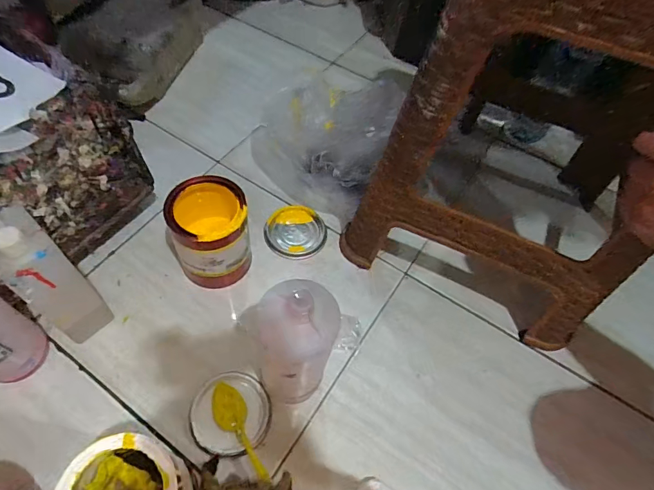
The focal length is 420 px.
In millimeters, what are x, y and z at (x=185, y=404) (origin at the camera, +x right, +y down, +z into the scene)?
(-187, 209, 541)

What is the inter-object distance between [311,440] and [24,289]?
0.383 metres

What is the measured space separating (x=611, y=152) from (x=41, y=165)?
820 mm

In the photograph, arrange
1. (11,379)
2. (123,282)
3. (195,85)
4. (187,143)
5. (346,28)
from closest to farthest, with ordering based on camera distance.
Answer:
(11,379)
(123,282)
(187,143)
(195,85)
(346,28)

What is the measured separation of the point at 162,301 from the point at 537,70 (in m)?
0.811

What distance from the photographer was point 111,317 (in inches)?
23.37

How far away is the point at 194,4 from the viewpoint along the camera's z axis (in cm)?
92.1

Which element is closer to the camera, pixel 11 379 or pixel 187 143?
pixel 11 379

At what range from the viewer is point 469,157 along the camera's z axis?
2.798ft

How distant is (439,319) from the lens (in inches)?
25.02

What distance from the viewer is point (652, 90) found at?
59.8 centimetres

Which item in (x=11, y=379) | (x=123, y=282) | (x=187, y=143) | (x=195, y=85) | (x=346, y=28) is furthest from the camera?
(x=346, y=28)

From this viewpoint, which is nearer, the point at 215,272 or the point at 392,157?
the point at 392,157

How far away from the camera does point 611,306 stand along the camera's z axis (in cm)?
73.8

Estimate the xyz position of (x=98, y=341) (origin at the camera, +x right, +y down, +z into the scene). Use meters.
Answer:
(-0.325, 0.137, 0.576)

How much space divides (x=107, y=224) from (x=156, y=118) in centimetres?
29.1

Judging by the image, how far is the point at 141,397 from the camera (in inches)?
21.26

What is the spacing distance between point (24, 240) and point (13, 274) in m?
0.037

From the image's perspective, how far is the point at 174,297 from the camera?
620mm

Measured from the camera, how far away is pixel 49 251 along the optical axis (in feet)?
1.455

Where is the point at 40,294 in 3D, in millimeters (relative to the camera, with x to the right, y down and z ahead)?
(-323, 55, 453)

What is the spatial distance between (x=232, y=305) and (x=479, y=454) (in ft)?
1.281

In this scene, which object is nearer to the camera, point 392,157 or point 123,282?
point 392,157
